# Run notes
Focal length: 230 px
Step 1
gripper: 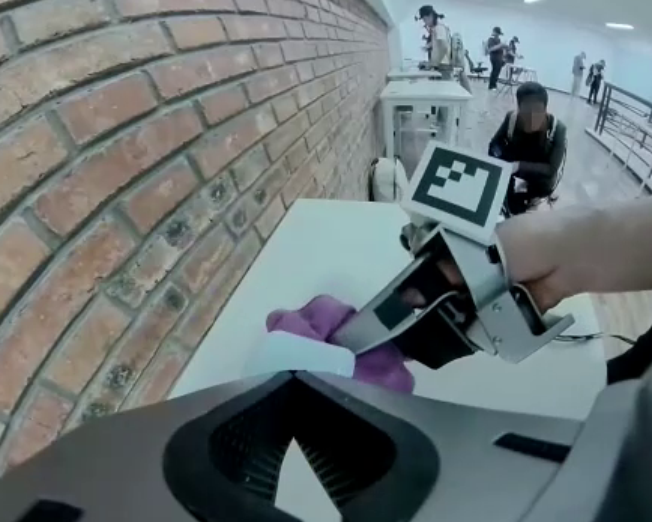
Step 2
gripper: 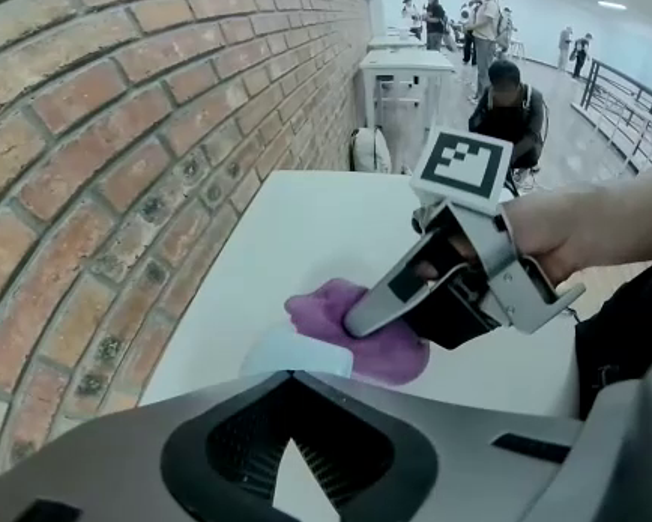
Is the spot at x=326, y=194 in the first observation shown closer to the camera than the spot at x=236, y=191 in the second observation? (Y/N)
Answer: N
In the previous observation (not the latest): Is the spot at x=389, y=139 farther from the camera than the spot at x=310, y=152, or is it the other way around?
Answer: spot at x=389, y=139
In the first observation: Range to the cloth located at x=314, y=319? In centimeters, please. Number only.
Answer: 19.8
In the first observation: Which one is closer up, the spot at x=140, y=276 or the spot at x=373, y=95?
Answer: spot at x=140, y=276
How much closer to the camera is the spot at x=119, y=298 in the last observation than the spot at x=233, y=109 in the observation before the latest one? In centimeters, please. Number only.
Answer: 9.9
